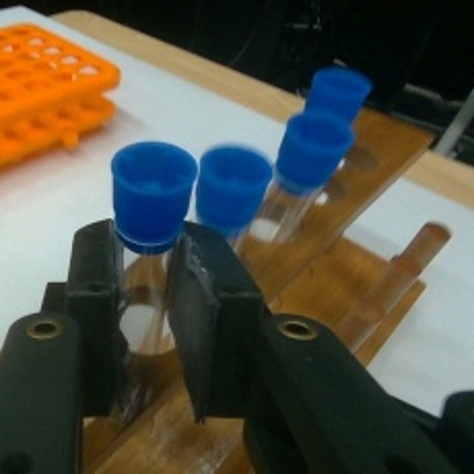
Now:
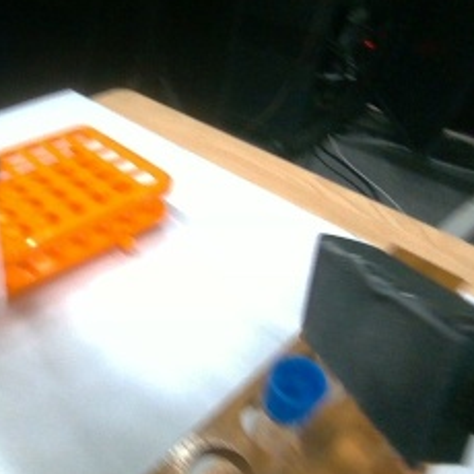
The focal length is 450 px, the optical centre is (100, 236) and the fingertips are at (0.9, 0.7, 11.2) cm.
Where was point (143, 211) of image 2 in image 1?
[87, 108]
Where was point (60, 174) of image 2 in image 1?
out of view
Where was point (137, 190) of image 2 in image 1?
[77, 80]
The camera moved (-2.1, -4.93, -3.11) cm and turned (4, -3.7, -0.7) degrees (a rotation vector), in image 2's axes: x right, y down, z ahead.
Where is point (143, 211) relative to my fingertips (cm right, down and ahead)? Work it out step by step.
Same point in image 1: (87, 108)
Lens distortion: small
Corrected for the turn = (87, 108) rotated by (-4, 3.7, 0.7) degrees = (117, 141)
Shift in y = 141 - 211 = -70 px
Pixels from centre = 141 - 236 = -95 px
Depth = (focal length · move down - pixels from centre · move ahead) / shift = (450 · (-4.93) - (-95) · (-3.11)) / (-70) = (-2218.5 - 295.45) / (-70) = -2513.95 / (-70) = 35.9 cm
Right of the camera = (x - centre x) · depth / focal length = (143 - 100) · 35.9 / 450 = 3.4 cm
Down from the camera = (y - centre y) · depth / focal length = (211 - 236) · 35.9 / 450 = -2.0 cm
Offset = (right, down, depth) - fingertips = (3.4, -2.0, 35.9) - (0.9, 0.7, 11.2) = (2.5, -2.7, 24.7) cm
Between the fingers? no
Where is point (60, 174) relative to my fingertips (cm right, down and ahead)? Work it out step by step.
Same point in image 1: out of view, so can't triangulate
Estimated depth ≈ 36.4 cm
Right of the camera = (x - centre x) · depth / focal length = (60 - 100) · 36.4 / 450 = -3.2 cm
Down from the camera = (y - centre y) · depth / focal length = (174 - 236) · 36.4 / 450 = -5.0 cm
Offset = (right, down, depth) - fingertips = (-3.2, -5.0, 36.4) - (0.9, 0.7, 11.2) = (-4.1, -5.7, 25.2) cm
Between the fingers? no
